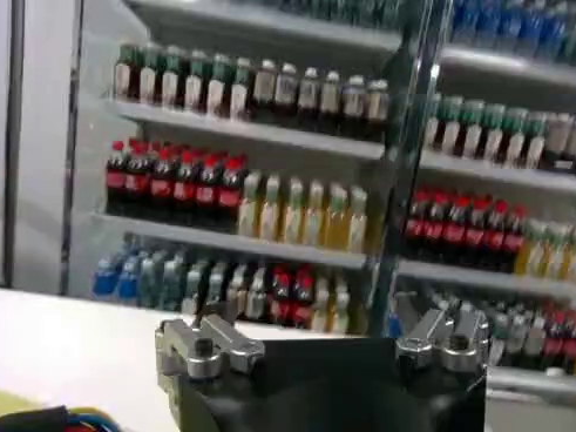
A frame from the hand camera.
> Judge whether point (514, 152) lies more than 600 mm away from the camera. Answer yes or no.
yes
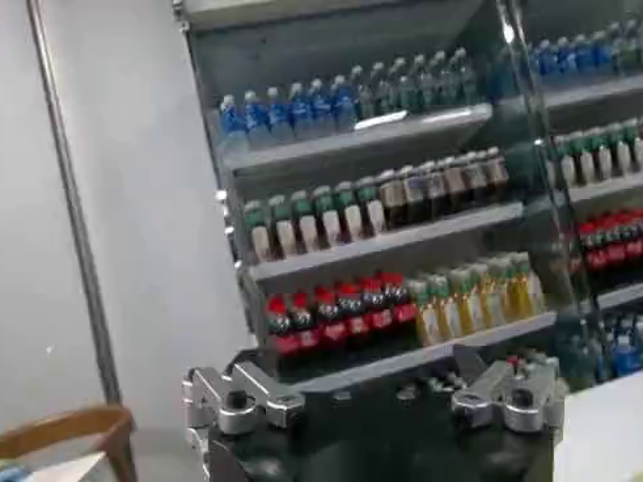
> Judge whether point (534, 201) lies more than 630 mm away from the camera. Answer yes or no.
yes
